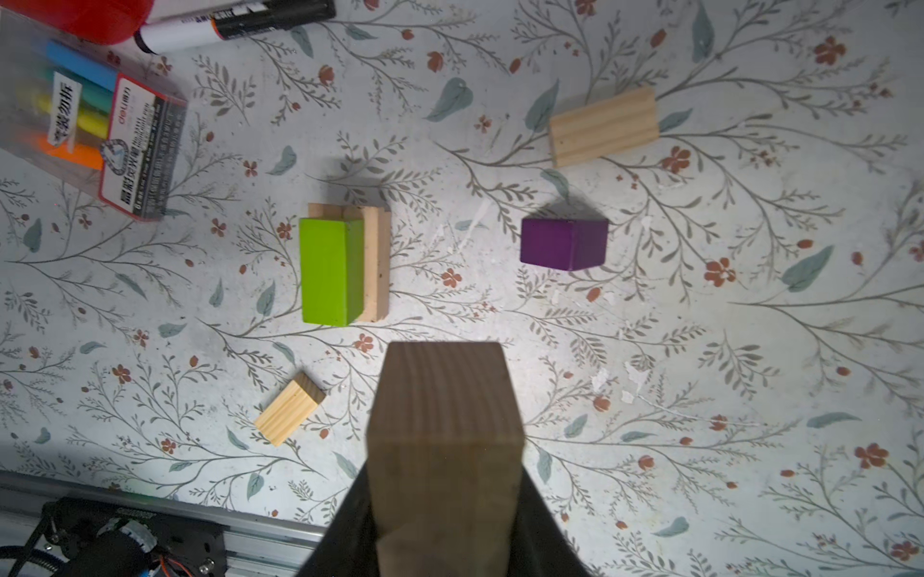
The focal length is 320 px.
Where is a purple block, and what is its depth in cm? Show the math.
Location: (566, 245)
Opposite edges: (521, 243), (605, 245)
Apparent size = sqrt((605 - 521)**2 + (245 - 243)**2) = 84 px
Physical size ~ 5.6 cm
Depth = focal length * physical size / apparent size = 320 * 5.6 / 84 = 21.3 cm
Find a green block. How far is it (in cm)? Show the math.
Location: (328, 239)
Opposite edges: (301, 272), (363, 272)
Apparent size = 363 - 301 = 62 px
Physical size ~ 3.6 cm
Depth = focal length * physical size / apparent size = 320 * 3.6 / 62 = 18.6 cm
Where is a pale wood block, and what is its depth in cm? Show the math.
Location: (300, 397)
Opposite edges: (263, 435), (314, 383)
Apparent size = sqrt((314 - 263)**2 + (435 - 383)**2) = 73 px
Physical size ~ 6.3 cm
Depth = focal length * physical size / apparent size = 320 * 6.3 / 73 = 27.6 cm
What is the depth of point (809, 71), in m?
0.189
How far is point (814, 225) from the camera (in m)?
0.203
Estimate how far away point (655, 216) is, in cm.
21.6
